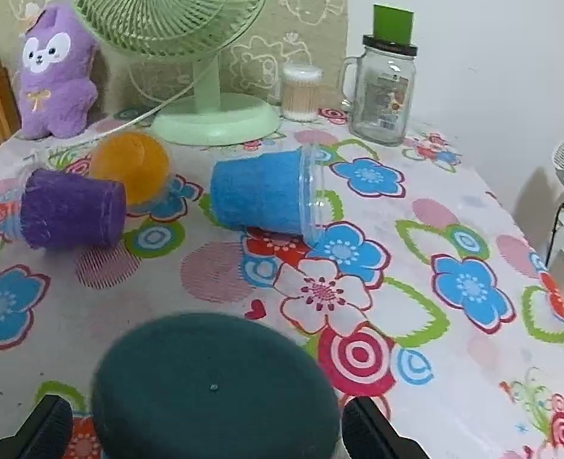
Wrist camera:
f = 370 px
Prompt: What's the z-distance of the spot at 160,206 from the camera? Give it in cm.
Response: Around 33.5 cm.

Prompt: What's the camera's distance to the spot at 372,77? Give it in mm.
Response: The spot at 372,77 sits about 450 mm away.

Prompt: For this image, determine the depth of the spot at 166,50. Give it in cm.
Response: It's about 36.3 cm away.

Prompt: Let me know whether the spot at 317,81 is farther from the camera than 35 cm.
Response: yes

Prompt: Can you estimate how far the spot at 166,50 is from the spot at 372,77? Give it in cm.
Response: Close to 25.4 cm.

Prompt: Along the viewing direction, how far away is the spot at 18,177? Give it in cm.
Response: It's about 38.7 cm away.

